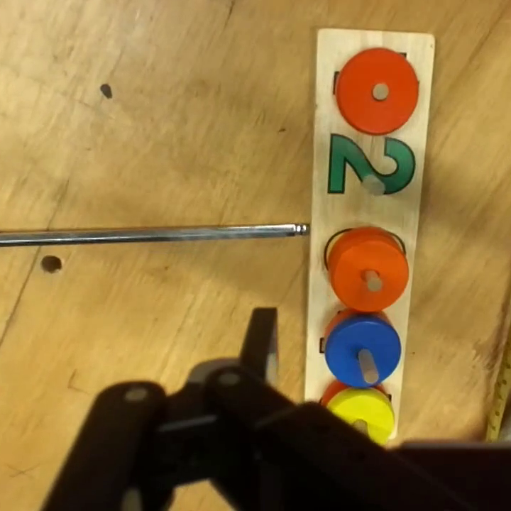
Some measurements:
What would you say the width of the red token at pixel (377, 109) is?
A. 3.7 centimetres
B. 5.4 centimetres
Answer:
A
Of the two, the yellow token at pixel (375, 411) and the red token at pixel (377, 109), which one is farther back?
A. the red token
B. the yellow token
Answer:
B
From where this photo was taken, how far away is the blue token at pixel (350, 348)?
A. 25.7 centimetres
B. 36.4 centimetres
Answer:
A
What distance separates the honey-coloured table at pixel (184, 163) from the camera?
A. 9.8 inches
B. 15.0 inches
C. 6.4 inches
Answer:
A
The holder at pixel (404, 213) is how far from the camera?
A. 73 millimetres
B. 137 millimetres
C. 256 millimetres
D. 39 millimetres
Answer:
C
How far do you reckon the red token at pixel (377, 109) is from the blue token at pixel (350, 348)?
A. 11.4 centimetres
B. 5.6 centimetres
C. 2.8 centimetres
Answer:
A
